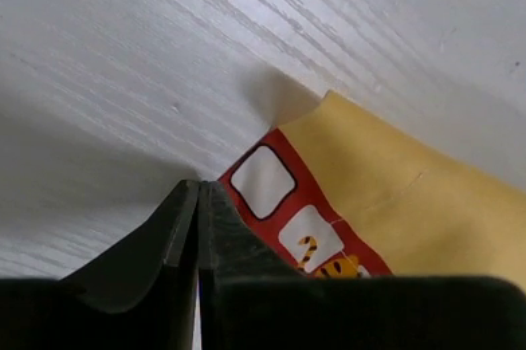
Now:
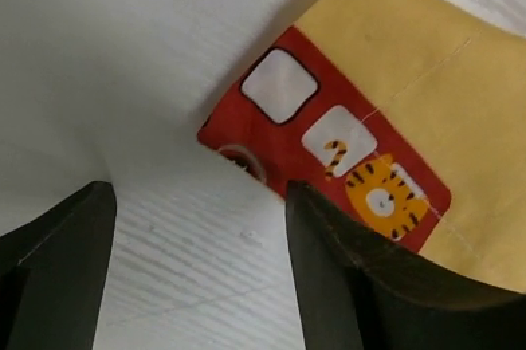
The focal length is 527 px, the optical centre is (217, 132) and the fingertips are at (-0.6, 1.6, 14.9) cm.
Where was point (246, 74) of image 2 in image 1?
[235, 167]
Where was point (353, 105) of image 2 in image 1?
[323, 207]
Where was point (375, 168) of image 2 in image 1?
[342, 267]
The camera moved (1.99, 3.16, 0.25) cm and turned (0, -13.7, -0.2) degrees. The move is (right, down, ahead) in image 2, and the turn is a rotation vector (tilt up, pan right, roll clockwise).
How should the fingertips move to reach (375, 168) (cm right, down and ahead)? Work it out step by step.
Match in image 1: (342, 267)
Lens distortion: small
Without the rotation = (342, 267) rotated by (0, 13.7, 0.2) degrees = (485, 280)
Parallax in y = 280 − 168 = 112 px
Pixels from centre = 280 − 132 = 148 px
Depth = (focal length × move down − pixels from centre × move ahead) / parallax = (527 × 3.16 − 148 × 0.25) / 112 = (1665.32 − 37) / 112 = 1628.32 / 112 = 14.5 cm
Right of the camera = (x − centre x) × depth / focal length = (375 − 217) × 14.5 / 527 = 4.3 cm
Down from the camera = (y − centre y) × depth / focal length = (168 − 132) × 14.5 / 527 = 1.0 cm
Offset = (right, down, depth) − fingertips = (4.3, 1.0, 14.5) − (-0.6, 1.6, 14.9) = (4.9, -0.6, -0.4) cm
Between the fingers? maybe
